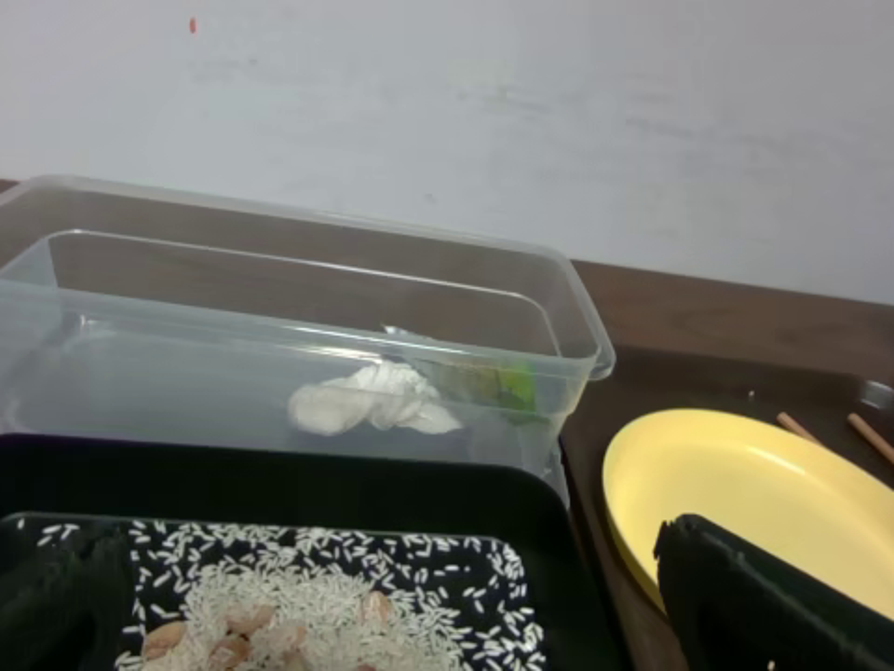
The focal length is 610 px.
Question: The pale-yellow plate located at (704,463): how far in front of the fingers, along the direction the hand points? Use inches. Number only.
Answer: 8.7

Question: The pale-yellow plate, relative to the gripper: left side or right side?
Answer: right

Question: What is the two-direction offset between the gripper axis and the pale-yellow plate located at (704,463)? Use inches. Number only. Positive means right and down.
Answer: (7.4, 6.1)

